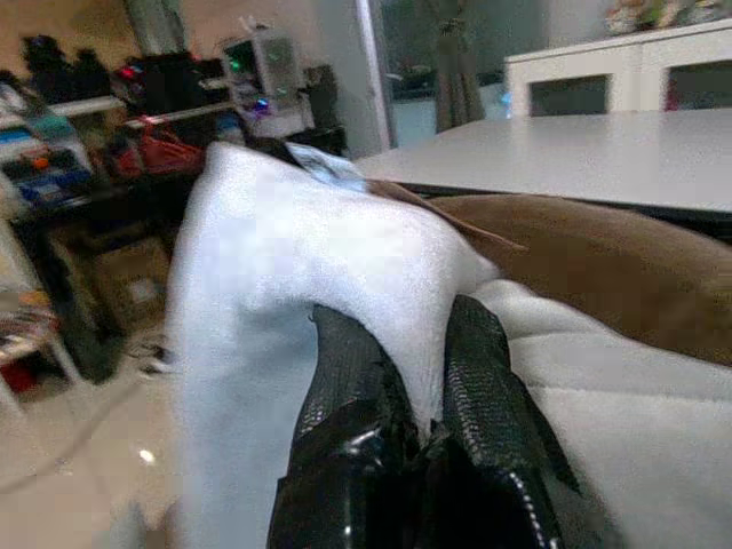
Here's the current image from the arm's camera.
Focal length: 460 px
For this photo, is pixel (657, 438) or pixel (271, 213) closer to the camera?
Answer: Pixel (657, 438).
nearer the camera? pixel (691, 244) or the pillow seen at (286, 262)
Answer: the pillow seen at (286, 262)
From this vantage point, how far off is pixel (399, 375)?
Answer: It's 65 mm away.
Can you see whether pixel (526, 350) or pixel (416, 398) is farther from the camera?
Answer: Pixel (526, 350) is deeper.
